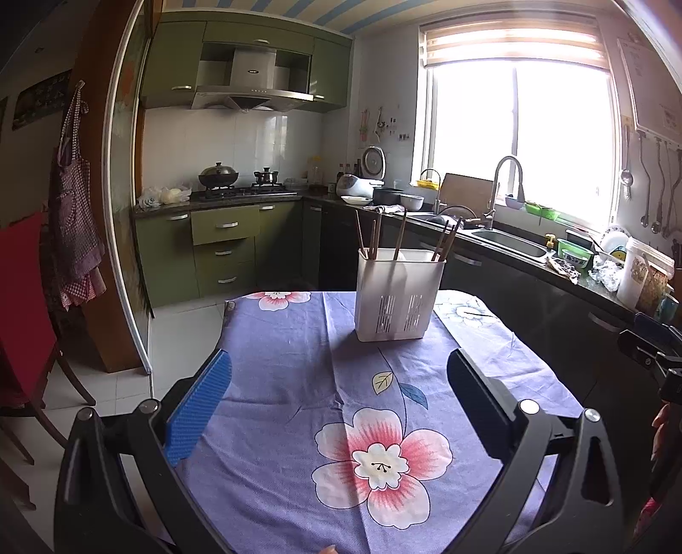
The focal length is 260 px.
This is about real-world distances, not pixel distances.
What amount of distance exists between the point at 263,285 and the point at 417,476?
78.71 inches

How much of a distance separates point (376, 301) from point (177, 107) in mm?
2325

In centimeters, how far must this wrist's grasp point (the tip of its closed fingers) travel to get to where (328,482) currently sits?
20.6

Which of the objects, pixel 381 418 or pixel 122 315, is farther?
pixel 122 315

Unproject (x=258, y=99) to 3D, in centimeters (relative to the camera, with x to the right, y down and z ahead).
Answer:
(-63.8, -143.3, 166.6)

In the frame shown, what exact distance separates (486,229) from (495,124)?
758 mm

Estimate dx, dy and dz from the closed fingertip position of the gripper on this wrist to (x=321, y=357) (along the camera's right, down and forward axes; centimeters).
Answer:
(-2.9, 9.6, 29.1)

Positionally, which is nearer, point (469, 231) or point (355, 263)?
point (469, 231)

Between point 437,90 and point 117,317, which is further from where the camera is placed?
point 437,90

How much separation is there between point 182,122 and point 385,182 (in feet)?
5.944

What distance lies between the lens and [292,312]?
0.547 meters

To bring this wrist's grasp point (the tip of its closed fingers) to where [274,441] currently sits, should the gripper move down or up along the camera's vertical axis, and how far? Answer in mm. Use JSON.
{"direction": "down", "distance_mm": 161}

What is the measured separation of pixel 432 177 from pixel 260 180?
1.368 m

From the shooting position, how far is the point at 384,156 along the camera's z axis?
1.936 m

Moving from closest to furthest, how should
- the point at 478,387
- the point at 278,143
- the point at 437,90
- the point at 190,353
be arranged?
the point at 478,387, the point at 190,353, the point at 437,90, the point at 278,143

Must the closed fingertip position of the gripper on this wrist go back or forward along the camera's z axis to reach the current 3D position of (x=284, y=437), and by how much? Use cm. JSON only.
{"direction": "forward", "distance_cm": 14.3}

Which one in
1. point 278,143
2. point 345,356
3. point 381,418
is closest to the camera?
point 381,418

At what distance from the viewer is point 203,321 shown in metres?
1.689

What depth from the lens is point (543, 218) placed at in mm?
1075

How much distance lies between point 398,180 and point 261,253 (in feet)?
3.773

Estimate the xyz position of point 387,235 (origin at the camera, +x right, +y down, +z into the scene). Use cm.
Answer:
(25.3, -22.6, 133.2)

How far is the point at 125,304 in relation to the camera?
3.139 feet

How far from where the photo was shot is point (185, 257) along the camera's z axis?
161.8 cm

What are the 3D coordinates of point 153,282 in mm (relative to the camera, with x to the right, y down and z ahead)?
(-1328, 26, 1538)

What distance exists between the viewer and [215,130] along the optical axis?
5.987 feet

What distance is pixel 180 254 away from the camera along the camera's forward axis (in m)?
1.585

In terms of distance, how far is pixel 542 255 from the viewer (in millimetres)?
988
